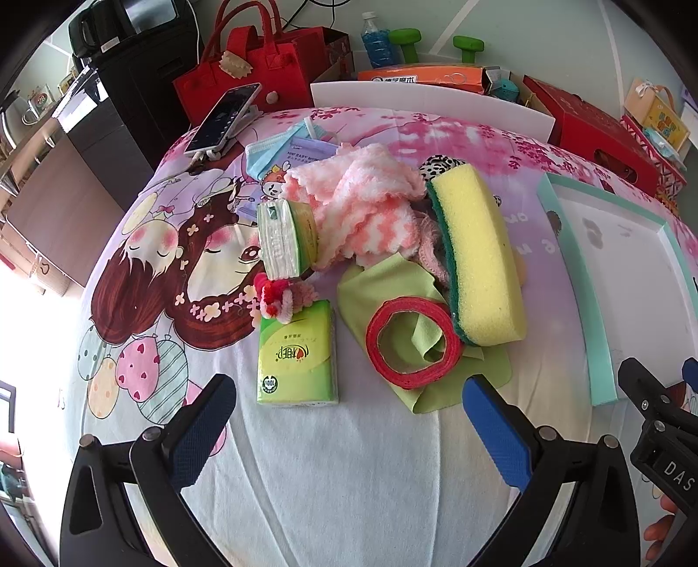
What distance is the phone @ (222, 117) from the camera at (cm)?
31.1 centimetres
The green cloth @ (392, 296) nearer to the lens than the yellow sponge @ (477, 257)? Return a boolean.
false
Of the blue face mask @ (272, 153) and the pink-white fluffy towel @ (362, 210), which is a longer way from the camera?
the blue face mask
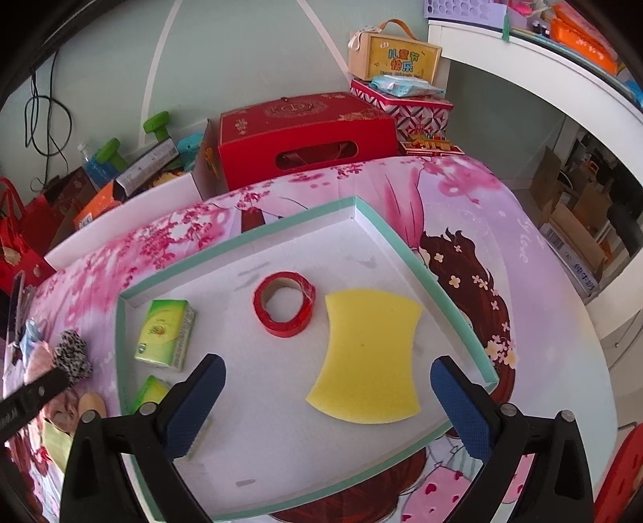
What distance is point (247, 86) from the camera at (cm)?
44.5 centimetres
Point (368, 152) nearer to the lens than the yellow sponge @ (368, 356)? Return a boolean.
false
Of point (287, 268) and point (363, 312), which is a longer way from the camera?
point (287, 268)
